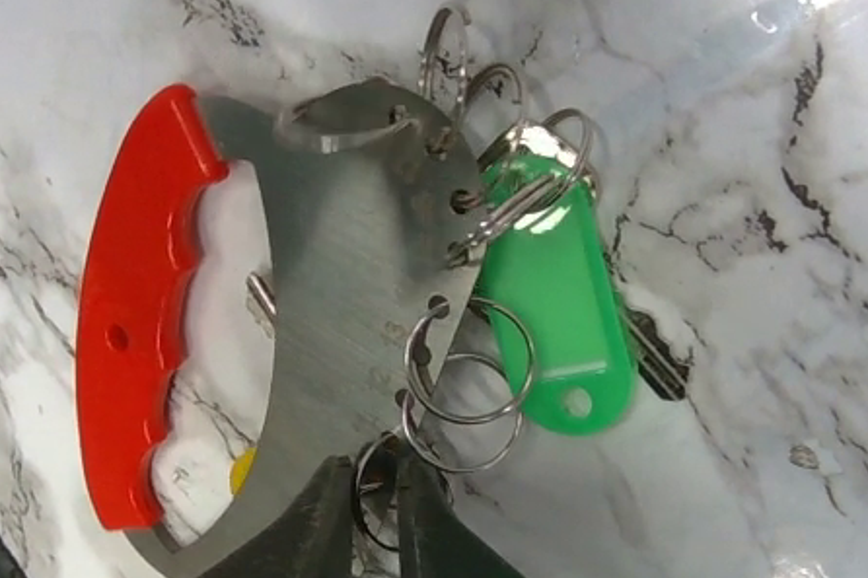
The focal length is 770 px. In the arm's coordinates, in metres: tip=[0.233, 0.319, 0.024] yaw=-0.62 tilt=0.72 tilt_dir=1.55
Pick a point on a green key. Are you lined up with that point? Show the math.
Green key: at (557, 320)
Where the gripper would land if lowered straight down: (402, 453)
Offset right in the picture ≈ 0.033 m
Offset up in the picture ≈ 0.032 m
Picture right, in the arm's axes = (cos(yaw), sin(yaw)) = (cos(-0.62), sin(-0.62)) = (0.814, -0.581)
Picture up, in the arm's axes = (-sin(yaw), cos(yaw)) = (0.581, 0.814)
Move = offset right · picture right + offset up · picture up = 0.033 · (0.814, -0.581) + 0.032 · (0.581, 0.814) = (0.045, 0.007) m
Target = tip + move = (0.233, 0.319) + (0.045, 0.007) = (0.278, 0.326) m
Length of the move = √(0.045² + 0.007²) = 0.046 m
Lined up (within 0.02 m)? 0.046 ≥ 0.02, so no
